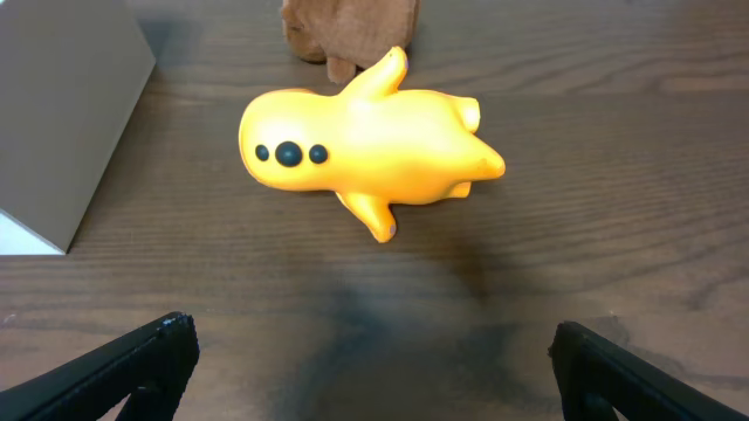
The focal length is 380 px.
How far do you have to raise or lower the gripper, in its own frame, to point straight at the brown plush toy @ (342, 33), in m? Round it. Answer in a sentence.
The up/down offset of the brown plush toy @ (342, 33) from the tool axis, in gripper coordinates, is 0.07 meters up.
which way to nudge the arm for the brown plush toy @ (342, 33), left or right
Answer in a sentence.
To bring the tool in line with the brown plush toy @ (342, 33), nudge it left.
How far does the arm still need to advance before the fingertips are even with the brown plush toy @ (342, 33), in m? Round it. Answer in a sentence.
Along the gripper's pointing direction, the brown plush toy @ (342, 33) lies ahead of the fingertips by 0.23 meters.
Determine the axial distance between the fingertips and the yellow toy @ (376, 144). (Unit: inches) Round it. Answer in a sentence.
Along the gripper's pointing direction, the yellow toy @ (376, 144) lies ahead of the fingertips by 5 inches.
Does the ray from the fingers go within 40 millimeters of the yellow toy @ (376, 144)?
yes
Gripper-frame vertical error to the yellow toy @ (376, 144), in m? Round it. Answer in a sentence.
In the gripper's own frame, the vertical correction needed to align with the yellow toy @ (376, 144) is 0.02 meters up.
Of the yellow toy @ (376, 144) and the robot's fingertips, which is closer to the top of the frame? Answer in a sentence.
The yellow toy @ (376, 144) is nearer the top of the frame than the robot's fingertips.
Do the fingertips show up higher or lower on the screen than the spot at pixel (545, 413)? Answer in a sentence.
In the 2D image, the fingertips appear higher than the spot at pixel (545, 413).
